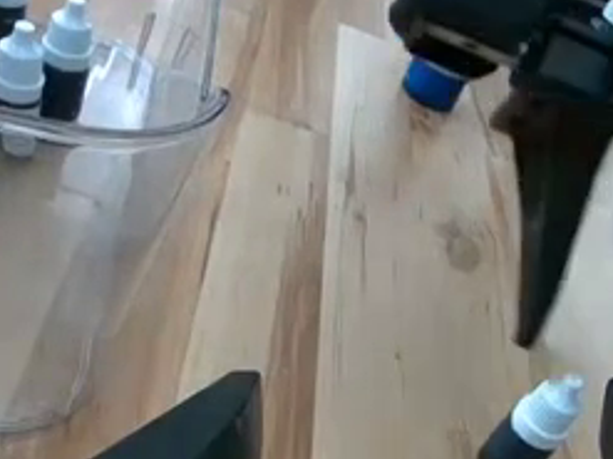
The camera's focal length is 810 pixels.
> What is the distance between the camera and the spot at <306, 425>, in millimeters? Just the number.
252
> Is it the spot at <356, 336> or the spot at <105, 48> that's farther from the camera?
spot at <105, 48>
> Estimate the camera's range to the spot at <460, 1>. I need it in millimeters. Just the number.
220
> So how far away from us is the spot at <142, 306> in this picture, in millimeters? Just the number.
271
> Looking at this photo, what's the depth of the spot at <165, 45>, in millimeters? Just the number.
414
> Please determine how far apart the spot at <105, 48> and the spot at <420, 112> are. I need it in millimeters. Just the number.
175
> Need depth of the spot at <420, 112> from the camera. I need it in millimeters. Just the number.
461
